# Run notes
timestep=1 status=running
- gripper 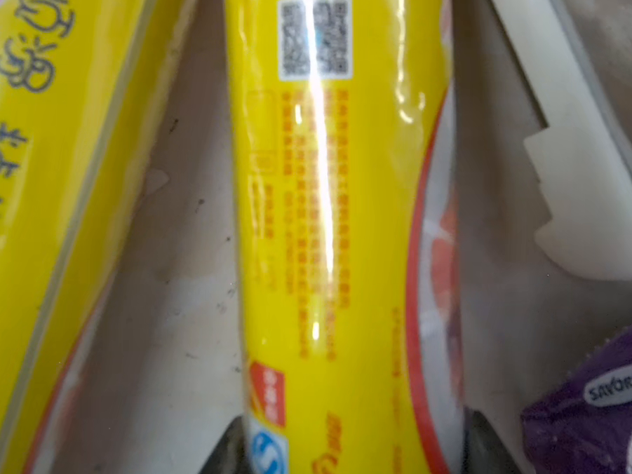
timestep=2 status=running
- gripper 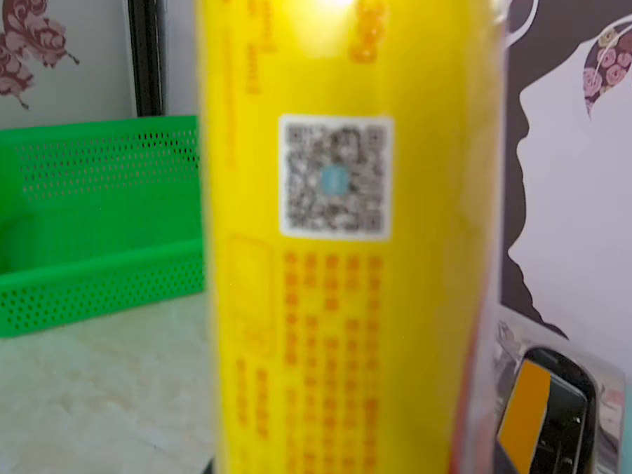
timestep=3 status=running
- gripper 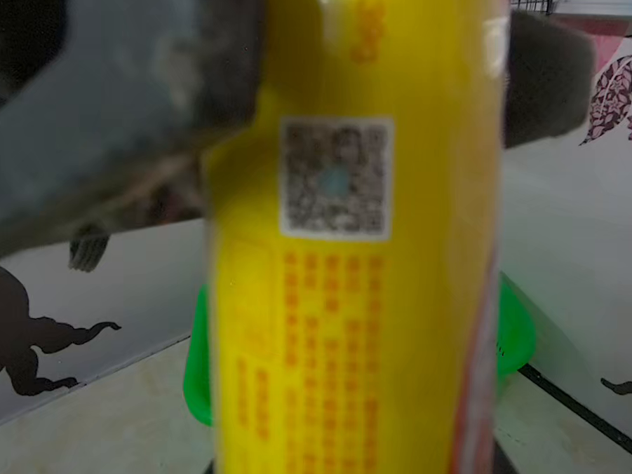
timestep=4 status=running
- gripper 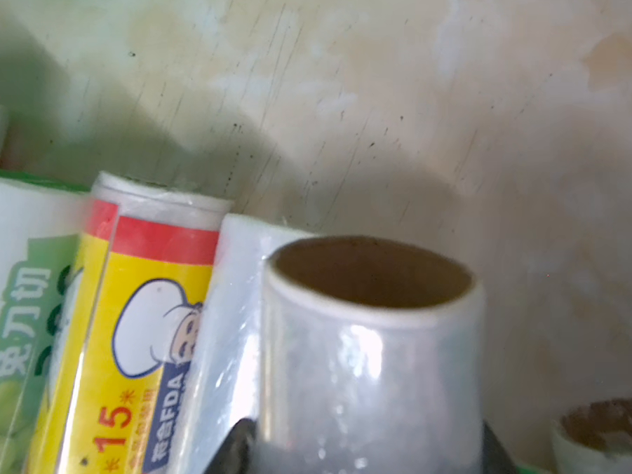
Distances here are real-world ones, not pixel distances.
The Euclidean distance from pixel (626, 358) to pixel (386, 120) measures 9.8 centimeters.
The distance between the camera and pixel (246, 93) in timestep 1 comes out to 7.3 centimeters.
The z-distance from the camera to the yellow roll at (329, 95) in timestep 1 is 6.8 centimeters.
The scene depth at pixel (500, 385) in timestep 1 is 14.1 centimeters.
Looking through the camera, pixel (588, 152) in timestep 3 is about 46.5 centimeters away.
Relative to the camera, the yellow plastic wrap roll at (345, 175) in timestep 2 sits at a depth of 5.0 centimeters.
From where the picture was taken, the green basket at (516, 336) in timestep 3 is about 50.8 centimeters away.
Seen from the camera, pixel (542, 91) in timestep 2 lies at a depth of 40.5 centimeters.
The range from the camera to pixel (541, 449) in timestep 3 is 50.3 centimeters.
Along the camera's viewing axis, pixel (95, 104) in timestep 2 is 75.7 centimeters out.
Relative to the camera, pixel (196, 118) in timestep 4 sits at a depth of 16.4 centimeters.
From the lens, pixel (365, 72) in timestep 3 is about 4.6 centimeters away.
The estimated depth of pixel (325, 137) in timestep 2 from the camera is 4.9 centimeters.
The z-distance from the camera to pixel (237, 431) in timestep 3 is 6.3 centimeters.
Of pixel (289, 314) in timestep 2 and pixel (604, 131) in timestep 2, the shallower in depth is pixel (289, 314) in timestep 2.
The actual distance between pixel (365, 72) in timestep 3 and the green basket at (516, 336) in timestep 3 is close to 52.2 centimeters.
